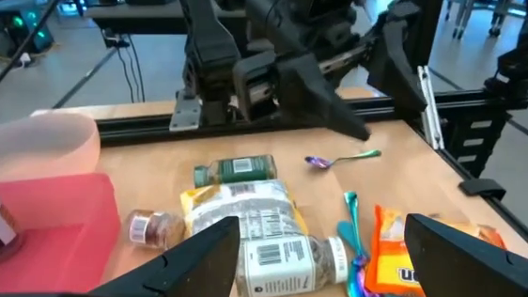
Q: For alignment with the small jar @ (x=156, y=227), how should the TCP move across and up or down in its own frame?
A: left 15.8cm, down 11.5cm
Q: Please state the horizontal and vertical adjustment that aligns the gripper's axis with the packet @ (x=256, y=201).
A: left 5.0cm, down 9.4cm
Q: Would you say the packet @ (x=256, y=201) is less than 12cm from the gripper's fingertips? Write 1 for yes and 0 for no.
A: 0
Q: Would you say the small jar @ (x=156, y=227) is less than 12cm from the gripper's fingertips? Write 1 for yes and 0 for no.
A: 0
